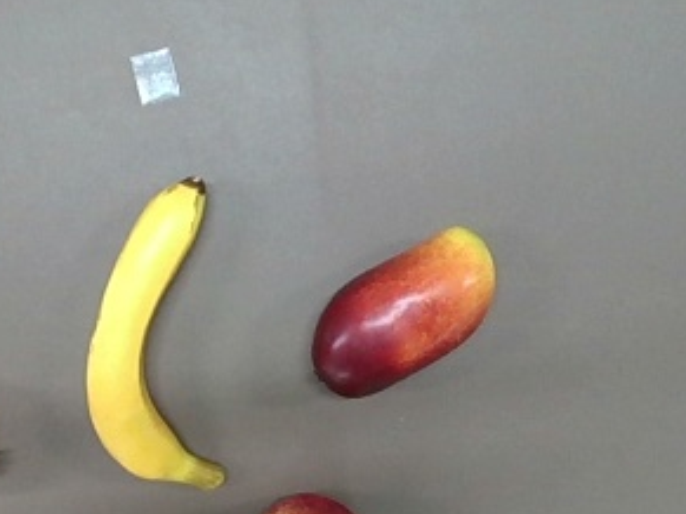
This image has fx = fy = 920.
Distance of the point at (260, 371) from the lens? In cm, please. 56.5 cm.
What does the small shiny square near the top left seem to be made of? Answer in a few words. Silvery tape or foil
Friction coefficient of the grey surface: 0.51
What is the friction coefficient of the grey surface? The grey surface has a friction coefficient of 0.51.
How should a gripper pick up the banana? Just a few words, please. Gently, around its middle
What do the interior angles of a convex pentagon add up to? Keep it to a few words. 540 degrees in total
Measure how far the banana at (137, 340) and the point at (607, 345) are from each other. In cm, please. 28.7 cm.
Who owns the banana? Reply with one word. Unknown
